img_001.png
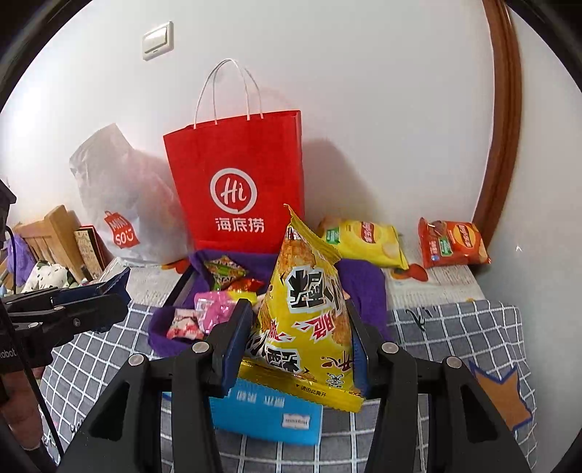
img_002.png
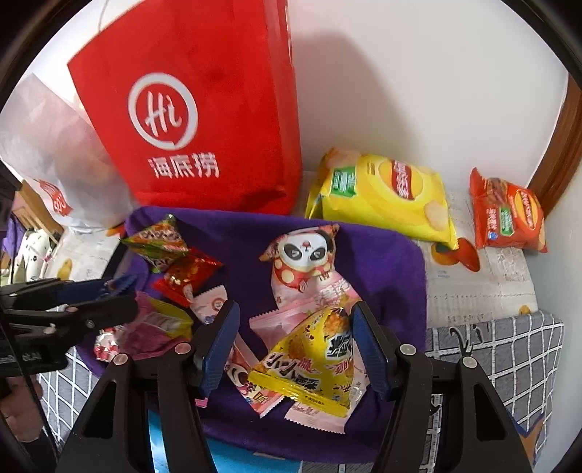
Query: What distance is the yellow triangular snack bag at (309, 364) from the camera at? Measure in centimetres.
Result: ~11.5 cm.
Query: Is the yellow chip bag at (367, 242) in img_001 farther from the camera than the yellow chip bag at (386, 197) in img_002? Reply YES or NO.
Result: YES.
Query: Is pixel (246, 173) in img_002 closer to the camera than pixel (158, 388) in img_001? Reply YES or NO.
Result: NO.
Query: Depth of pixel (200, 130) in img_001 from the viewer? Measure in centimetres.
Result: ~28.9 cm.
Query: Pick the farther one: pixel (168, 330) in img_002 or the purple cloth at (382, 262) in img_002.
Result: The purple cloth at (382, 262) in img_002.
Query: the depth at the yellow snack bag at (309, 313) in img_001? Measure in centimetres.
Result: ~7.9 cm.
